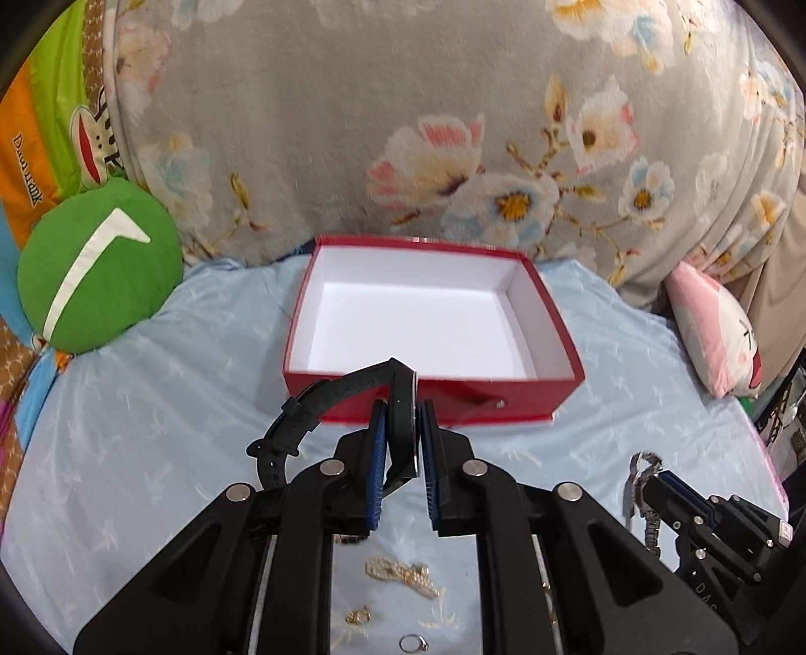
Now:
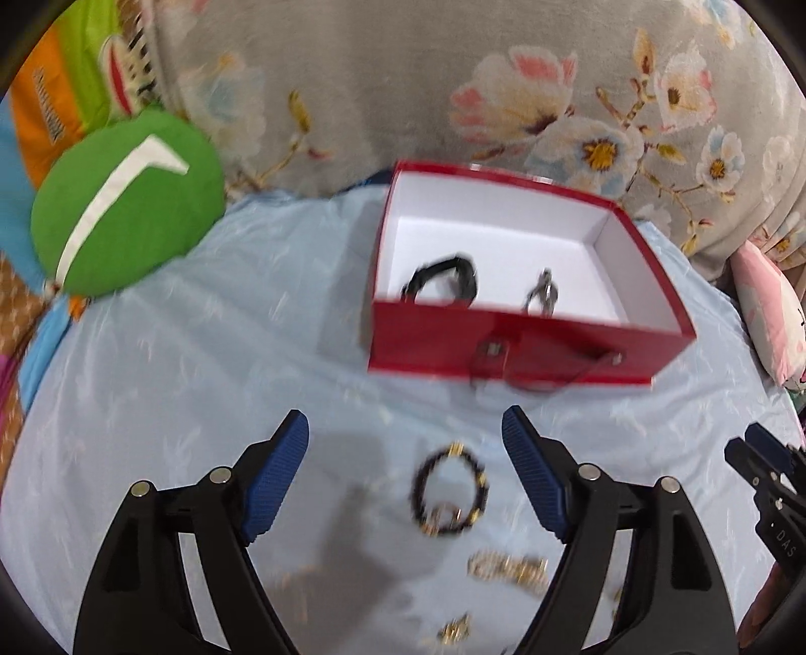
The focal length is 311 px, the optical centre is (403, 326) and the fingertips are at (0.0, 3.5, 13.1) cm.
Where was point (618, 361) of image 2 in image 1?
[501, 405]
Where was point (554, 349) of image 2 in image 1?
[438, 399]
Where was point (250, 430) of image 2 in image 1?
[207, 465]
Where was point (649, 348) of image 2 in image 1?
[531, 394]
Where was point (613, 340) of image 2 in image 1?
[488, 392]
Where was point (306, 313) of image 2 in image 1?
[247, 372]
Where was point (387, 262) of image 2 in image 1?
[305, 331]
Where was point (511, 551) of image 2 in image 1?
[399, 559]
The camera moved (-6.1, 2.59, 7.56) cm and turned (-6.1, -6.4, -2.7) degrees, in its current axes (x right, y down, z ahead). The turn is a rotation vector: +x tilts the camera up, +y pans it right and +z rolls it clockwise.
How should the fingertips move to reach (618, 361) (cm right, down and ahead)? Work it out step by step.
Same point in image 1: (501, 405)
Lens distortion: too large to triangulate
Depth by eye ≈ 23.8 cm
Right of the camera ≈ 20.1 cm
Down from the camera ≈ 3.2 cm
From the fingertips = (right, down, depth) - fingertips = (20.1, 3.2, 23.8) - (0.0, 3.5, 13.1) = (20.1, -0.3, 10.7) cm
If I closed now, would that point be between the fingertips? no
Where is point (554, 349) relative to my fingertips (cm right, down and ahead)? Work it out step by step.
Same point in image 1: (438, 399)
Lens distortion: too large to triangulate
Depth by eye ≈ 23.2 cm
Right of the camera ≈ 12.4 cm
Down from the camera ≈ 1.8 cm
From the fingertips = (right, down, depth) - fingertips = (12.4, 1.8, 23.2) - (0.0, 3.5, 13.1) = (12.4, -1.7, 10.1) cm
If I closed now, would that point be between the fingertips? no
